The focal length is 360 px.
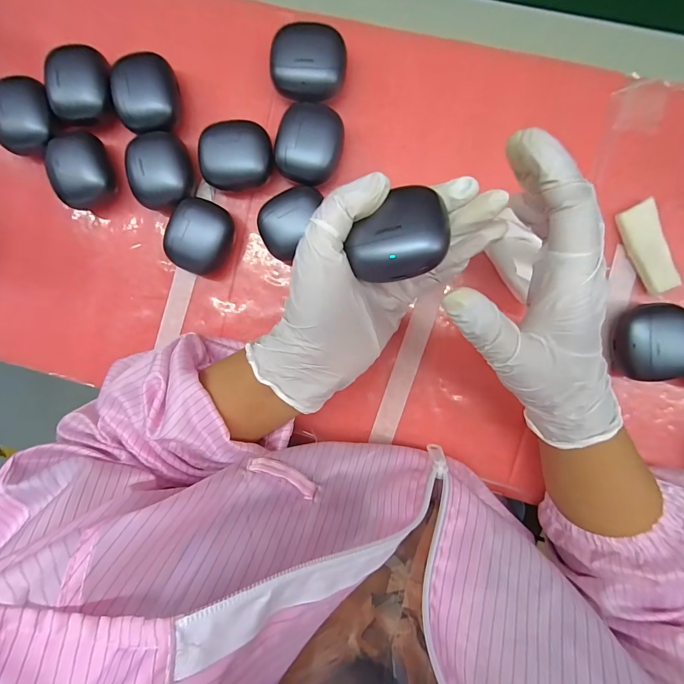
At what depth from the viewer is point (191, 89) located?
294 mm

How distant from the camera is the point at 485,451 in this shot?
0.300m

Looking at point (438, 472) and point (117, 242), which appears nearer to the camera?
point (438, 472)

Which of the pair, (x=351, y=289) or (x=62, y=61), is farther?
(x=62, y=61)

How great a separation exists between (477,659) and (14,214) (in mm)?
474

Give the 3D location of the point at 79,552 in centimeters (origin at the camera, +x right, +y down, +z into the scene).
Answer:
(-10.8, 8.6, 14.6)

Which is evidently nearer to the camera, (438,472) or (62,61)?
(438,472)

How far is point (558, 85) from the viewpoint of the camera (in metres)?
0.269

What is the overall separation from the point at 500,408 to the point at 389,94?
268 mm

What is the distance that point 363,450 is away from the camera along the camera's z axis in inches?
10.04

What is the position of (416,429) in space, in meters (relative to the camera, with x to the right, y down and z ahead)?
(0.064, 0.074, 0.303)

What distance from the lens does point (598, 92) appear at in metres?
0.266

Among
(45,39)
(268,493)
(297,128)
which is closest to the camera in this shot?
(268,493)

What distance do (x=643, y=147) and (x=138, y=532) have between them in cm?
41.5

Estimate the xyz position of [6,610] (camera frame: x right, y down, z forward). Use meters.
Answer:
(-0.121, 0.097, 0.128)

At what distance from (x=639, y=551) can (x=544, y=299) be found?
0.616ft

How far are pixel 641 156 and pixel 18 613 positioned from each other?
448mm

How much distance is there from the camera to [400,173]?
28.2 cm

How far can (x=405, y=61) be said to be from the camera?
11.09 inches

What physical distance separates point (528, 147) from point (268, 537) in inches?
9.22

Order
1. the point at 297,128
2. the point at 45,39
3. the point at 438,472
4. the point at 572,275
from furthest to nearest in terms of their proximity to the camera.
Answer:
the point at 45,39 → the point at 297,128 → the point at 438,472 → the point at 572,275

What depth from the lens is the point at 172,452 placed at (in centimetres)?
24.0

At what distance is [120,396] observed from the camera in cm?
24.0
